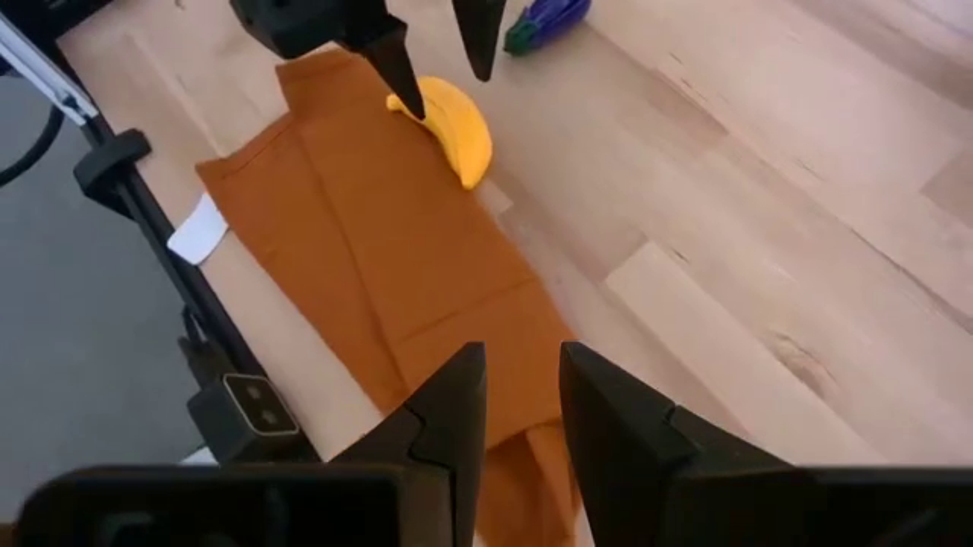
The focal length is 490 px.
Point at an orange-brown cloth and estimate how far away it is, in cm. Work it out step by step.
Pixel: (376, 242)
Opposite edges: (348, 367), (505, 239)
Apparent size = √((505 − 348)² + (367 − 239)²) = 203 px
True size ≈ 13.0 cm
Depth = focal length × true size / apparent size = 490 × 13.0 / 203 = 31.4 cm
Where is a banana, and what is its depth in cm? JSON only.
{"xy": [453, 120], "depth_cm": 32.9}
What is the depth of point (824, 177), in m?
0.309
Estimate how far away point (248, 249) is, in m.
0.349
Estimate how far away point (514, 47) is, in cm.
35.8
